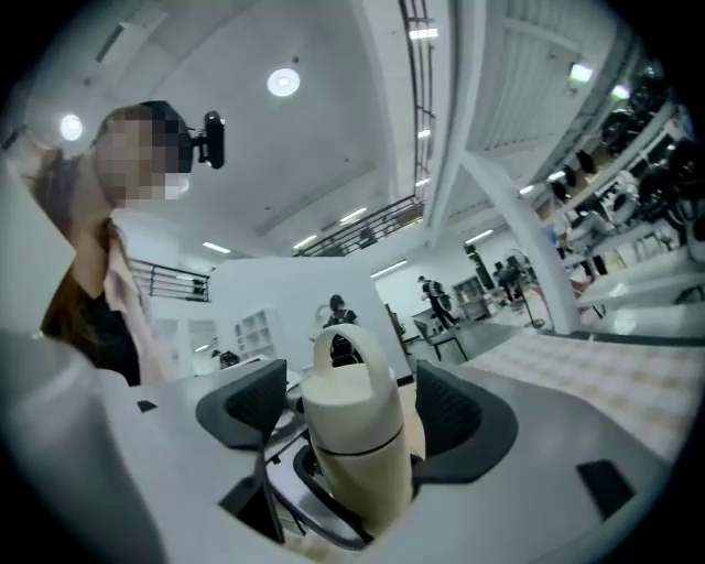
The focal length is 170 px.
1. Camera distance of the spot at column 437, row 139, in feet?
5.4 ft
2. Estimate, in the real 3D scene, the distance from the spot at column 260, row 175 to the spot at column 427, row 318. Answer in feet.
21.5 ft
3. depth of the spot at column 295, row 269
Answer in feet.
9.8 ft
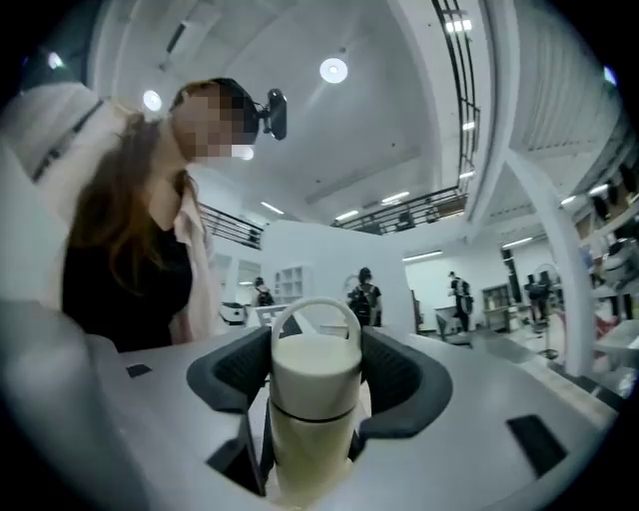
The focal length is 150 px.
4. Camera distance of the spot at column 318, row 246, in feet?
10.9 ft
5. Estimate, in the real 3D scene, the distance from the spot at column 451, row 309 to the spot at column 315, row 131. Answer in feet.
21.9 ft
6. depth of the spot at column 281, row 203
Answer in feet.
23.2 ft
